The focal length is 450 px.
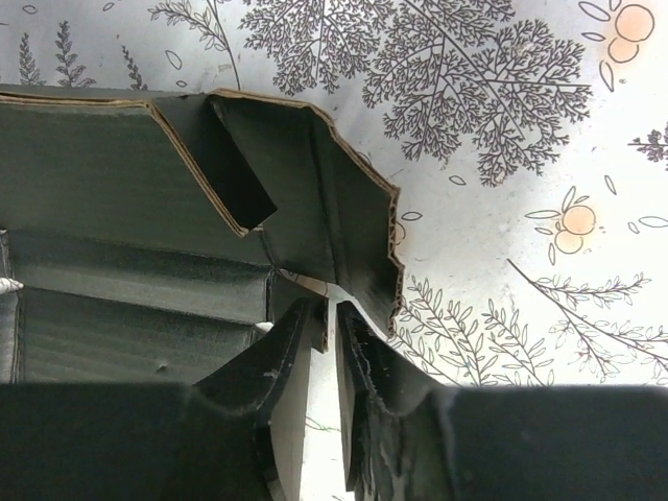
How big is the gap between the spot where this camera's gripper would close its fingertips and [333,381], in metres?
0.041

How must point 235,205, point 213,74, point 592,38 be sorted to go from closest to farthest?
point 235,205
point 592,38
point 213,74

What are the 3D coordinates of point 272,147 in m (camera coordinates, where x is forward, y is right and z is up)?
(0.117, -0.016, 0.027)

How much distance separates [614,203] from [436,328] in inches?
2.76

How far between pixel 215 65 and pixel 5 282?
0.462ft

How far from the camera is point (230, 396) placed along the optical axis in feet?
0.238

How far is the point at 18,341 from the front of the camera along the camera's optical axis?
185 millimetres

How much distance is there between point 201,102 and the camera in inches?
4.26

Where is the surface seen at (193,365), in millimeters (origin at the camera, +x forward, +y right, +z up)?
(181, -57, -47)

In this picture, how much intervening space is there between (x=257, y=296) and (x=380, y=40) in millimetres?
99

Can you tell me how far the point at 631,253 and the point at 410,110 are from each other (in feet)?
0.279

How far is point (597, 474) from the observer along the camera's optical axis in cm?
3.0

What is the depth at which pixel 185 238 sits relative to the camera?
164 mm

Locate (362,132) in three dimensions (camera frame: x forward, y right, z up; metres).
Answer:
(0.158, 0.010, 0.041)

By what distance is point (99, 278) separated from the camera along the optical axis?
0.592 ft

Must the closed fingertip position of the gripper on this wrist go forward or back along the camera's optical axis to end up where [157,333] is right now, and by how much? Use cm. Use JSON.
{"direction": "forward", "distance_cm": 3.3}

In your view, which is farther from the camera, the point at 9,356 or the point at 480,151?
the point at 9,356

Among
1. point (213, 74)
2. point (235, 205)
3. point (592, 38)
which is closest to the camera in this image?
point (235, 205)

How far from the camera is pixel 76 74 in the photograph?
0.583 feet

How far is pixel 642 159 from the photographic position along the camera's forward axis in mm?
141

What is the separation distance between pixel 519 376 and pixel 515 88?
0.321 feet

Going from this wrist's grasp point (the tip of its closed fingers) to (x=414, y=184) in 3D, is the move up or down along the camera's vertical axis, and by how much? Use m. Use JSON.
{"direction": "up", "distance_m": 0.043}

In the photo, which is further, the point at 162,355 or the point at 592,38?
the point at 162,355

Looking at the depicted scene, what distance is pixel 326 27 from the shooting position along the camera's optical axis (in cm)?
15.4

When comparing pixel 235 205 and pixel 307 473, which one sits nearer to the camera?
pixel 235 205

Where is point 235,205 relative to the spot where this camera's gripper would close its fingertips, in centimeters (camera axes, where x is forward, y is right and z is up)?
(-3.6, -2.1, 3.1)

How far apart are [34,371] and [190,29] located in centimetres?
15.4
